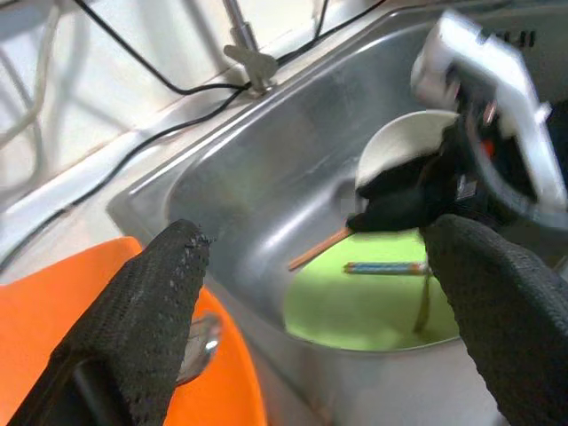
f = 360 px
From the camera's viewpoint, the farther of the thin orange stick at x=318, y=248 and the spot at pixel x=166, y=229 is the thin orange stick at x=318, y=248.
